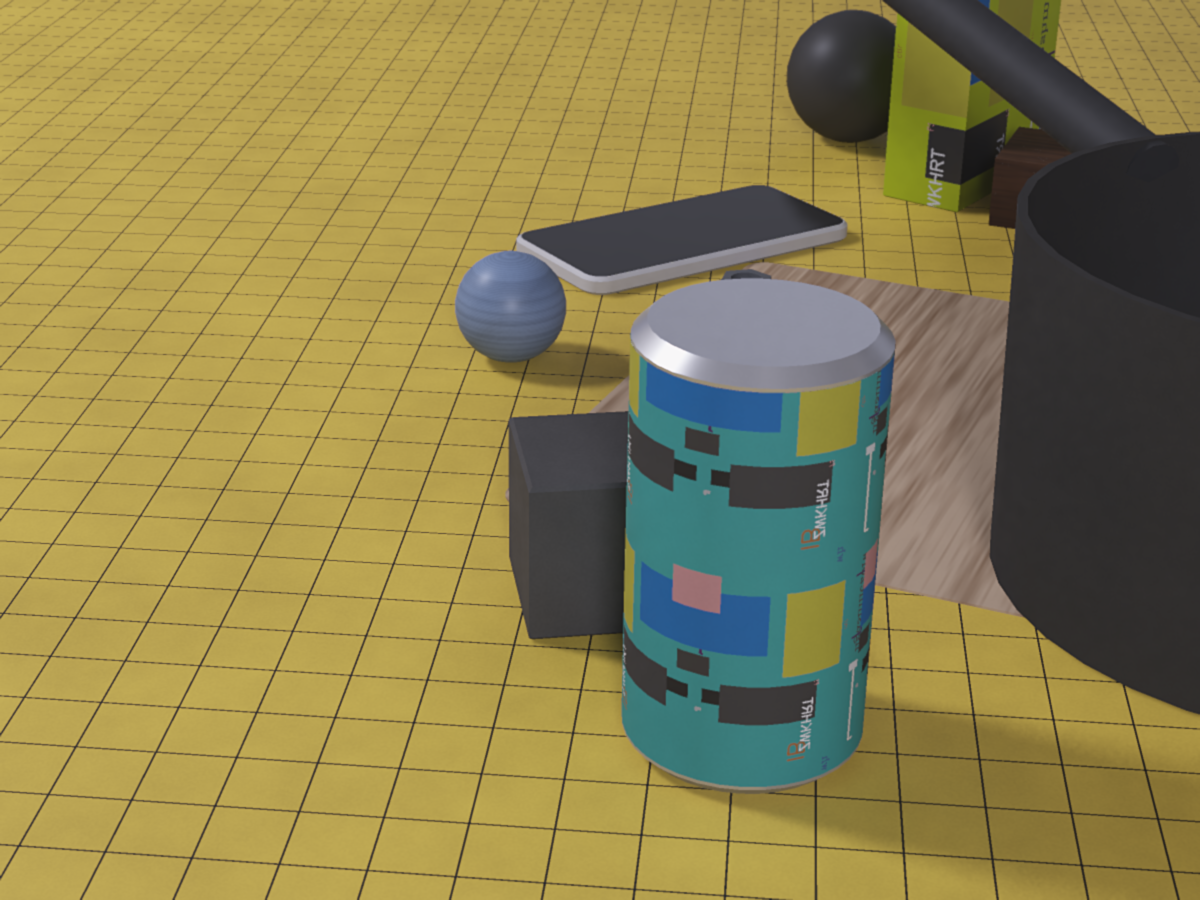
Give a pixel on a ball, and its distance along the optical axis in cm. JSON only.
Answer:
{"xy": [844, 75], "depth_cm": 101.3}

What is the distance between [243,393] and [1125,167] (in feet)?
1.069

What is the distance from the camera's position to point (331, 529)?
665 millimetres

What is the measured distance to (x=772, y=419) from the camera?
48.5 centimetres

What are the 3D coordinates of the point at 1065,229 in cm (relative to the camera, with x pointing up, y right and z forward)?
(7.1, 15.1, 66.3)

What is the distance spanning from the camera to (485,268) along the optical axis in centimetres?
77.1

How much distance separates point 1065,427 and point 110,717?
0.279m

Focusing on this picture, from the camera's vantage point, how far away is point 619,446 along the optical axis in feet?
1.995

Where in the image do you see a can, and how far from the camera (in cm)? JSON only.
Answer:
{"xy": [752, 530], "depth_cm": 49.8}

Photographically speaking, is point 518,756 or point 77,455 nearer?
point 518,756

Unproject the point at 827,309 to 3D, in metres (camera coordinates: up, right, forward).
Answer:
(0.035, 0.057, 0.516)

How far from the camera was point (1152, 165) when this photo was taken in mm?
677

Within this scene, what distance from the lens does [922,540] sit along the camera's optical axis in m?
0.663

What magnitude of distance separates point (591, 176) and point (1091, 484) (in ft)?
1.542

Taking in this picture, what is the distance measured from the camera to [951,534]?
0.667 m

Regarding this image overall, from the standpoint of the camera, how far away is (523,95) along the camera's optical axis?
1125 millimetres

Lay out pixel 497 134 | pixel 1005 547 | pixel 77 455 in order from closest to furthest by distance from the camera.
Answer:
pixel 1005 547 → pixel 77 455 → pixel 497 134

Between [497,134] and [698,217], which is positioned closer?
[698,217]
